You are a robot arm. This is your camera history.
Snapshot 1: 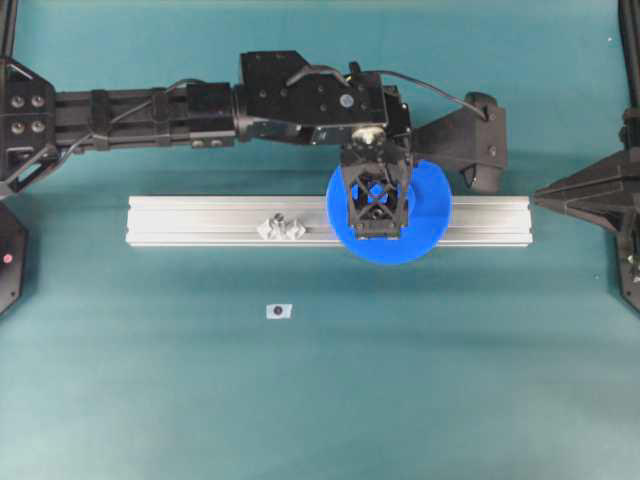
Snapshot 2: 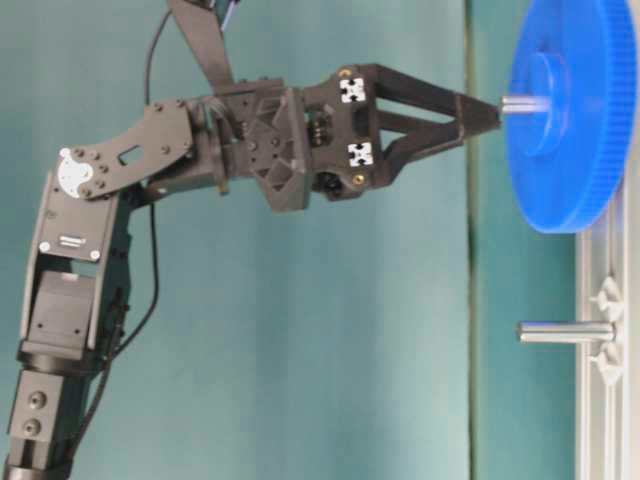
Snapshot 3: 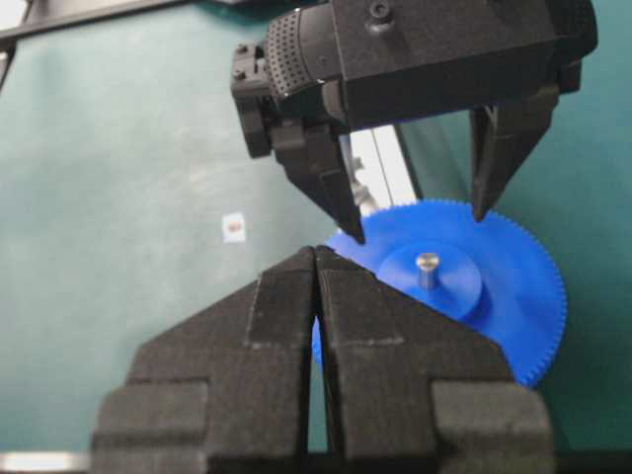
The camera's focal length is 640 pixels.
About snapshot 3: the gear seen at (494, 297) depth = 33.4 centimeters
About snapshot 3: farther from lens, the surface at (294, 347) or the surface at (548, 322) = the surface at (548, 322)
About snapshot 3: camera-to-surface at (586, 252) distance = 40.2 centimeters
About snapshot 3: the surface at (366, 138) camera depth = 47.7 centimeters
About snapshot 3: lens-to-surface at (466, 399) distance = 8.0 centimeters
